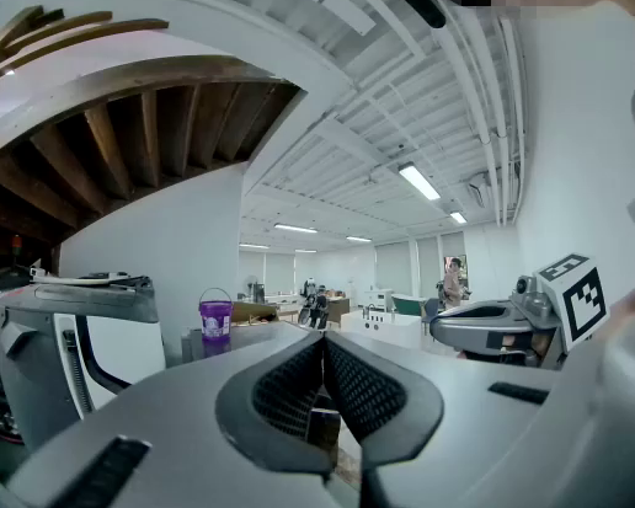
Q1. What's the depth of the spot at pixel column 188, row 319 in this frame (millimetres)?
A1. About 1630 mm.

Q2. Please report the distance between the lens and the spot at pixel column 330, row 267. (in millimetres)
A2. About 6675 mm.

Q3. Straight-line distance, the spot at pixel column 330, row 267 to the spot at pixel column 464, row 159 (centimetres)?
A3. About 529.7 cm.

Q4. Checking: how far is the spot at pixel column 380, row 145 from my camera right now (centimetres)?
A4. About 190.8 cm.

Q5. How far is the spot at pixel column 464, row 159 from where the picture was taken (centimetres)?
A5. About 190.6 cm.

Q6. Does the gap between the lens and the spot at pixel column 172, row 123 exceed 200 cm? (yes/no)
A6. No.

